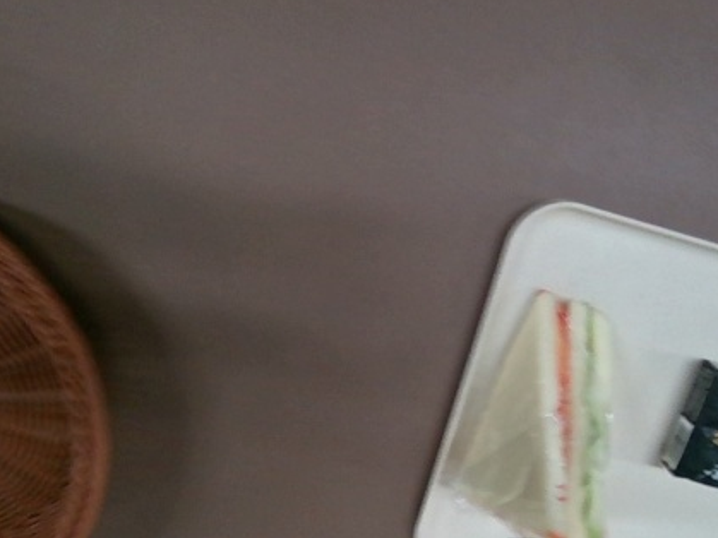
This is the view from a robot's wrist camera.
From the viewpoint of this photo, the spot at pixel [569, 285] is 40.9 cm away.
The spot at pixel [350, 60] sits 40.2 cm from the camera.
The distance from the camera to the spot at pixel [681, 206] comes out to 39.6 cm.
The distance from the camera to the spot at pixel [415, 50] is 39.7 cm.
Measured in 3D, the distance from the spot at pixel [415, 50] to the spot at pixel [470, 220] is 10.4 cm.
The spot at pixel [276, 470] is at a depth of 44.8 cm.
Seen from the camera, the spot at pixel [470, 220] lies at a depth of 40.9 cm.
